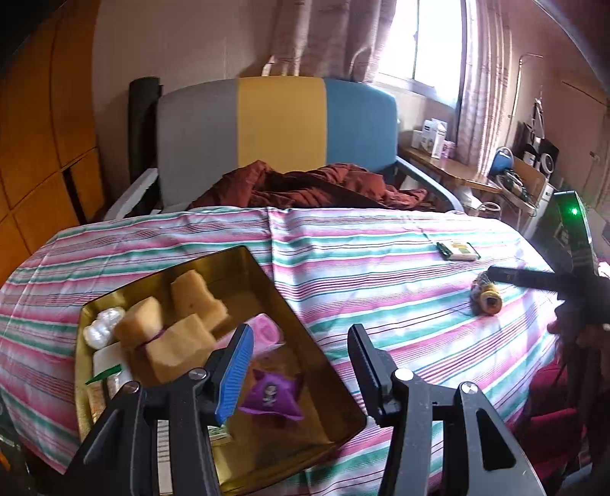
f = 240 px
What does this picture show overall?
Black gripper jaws reach over a table with a striped cloth, where a gold tray holds tan blocks and other small items, with a chair and a bright window behind.

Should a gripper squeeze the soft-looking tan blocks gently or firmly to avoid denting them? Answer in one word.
Gently

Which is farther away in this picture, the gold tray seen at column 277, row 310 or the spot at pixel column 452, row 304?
I think the spot at pixel column 452, row 304.

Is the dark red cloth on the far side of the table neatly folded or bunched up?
Bunched up

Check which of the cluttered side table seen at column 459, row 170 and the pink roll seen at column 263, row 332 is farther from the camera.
The cluttered side table is the more distant one.

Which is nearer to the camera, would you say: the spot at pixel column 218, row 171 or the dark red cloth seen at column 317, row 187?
The closer one is the dark red cloth seen at column 317, row 187.

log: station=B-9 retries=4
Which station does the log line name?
The log line names station B-9.

